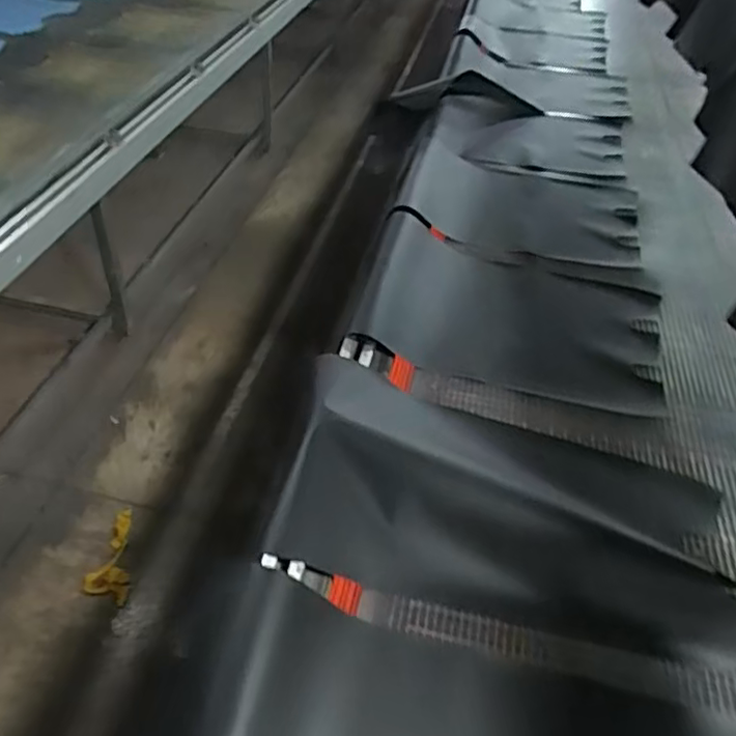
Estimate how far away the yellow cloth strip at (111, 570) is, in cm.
158.7
